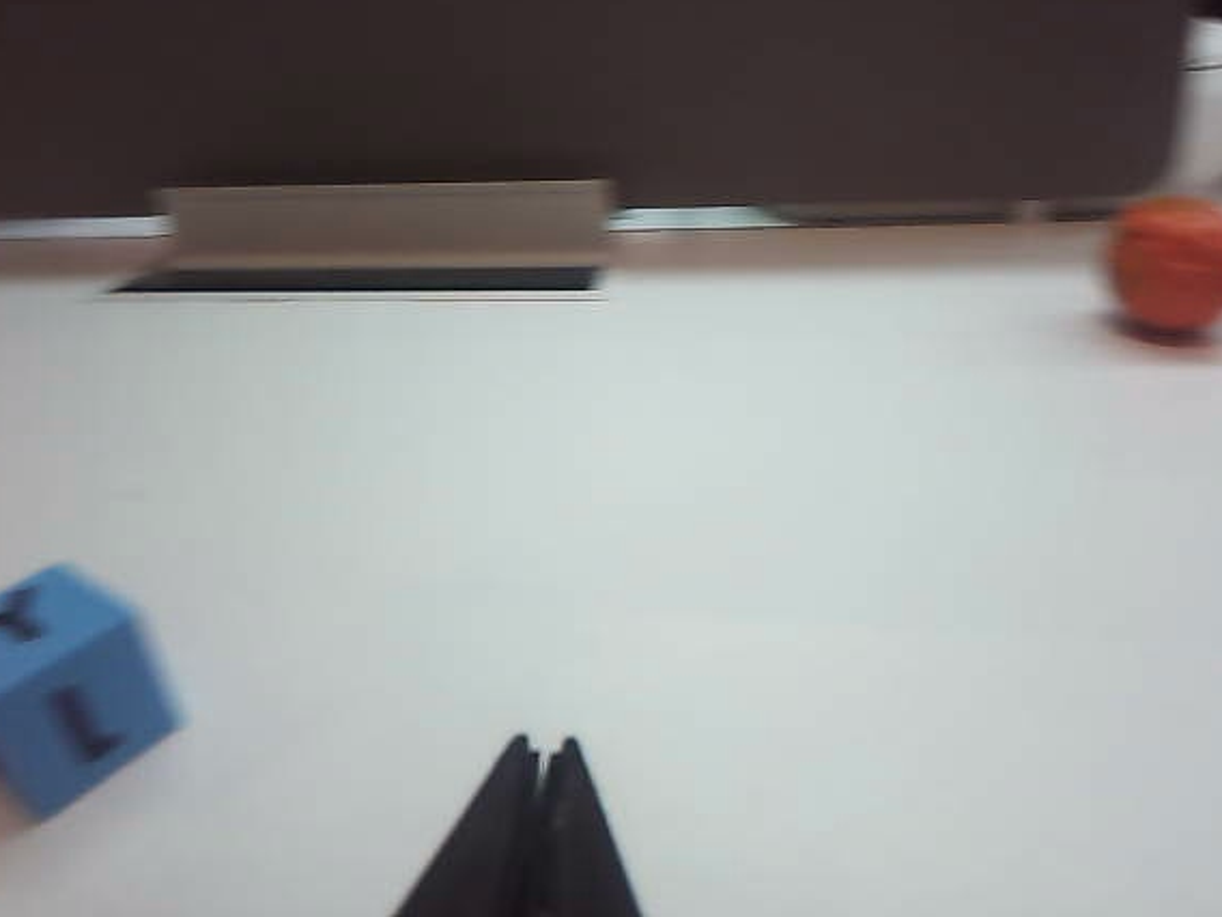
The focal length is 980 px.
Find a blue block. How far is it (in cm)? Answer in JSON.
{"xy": [57, 687], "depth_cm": 29.0}
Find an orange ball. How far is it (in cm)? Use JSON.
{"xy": [1180, 270], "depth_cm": 53.3}
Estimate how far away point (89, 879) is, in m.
0.28
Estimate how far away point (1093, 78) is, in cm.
69.2
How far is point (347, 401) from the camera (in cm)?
54.9
